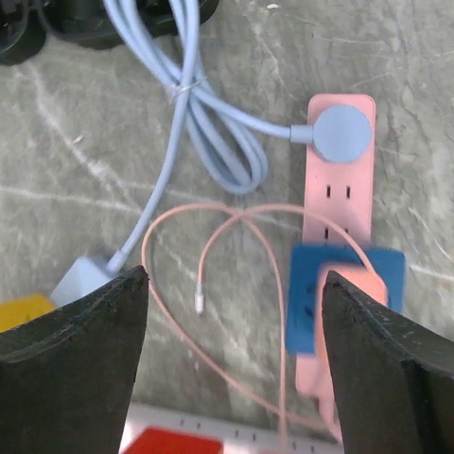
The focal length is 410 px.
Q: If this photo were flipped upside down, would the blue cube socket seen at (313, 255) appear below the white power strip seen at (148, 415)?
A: yes
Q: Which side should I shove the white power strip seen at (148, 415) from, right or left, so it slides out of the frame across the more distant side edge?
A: left
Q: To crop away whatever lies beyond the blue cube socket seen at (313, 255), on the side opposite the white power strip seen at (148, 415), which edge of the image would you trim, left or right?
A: right
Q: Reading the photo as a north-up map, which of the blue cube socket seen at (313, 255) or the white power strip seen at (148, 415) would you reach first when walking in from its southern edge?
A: the white power strip
